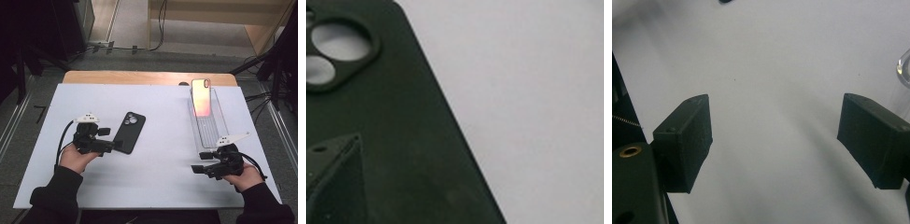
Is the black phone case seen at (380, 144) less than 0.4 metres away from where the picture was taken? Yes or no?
Yes.
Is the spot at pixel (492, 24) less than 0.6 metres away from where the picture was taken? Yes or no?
Yes.
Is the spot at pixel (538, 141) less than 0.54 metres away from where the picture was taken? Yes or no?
Yes.
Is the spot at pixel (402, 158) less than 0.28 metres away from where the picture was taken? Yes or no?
Yes.
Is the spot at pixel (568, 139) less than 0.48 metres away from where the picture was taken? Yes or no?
Yes.
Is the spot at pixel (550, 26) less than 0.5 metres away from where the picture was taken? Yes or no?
Yes.
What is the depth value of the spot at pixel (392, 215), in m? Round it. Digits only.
0.17
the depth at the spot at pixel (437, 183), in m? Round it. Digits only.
0.19
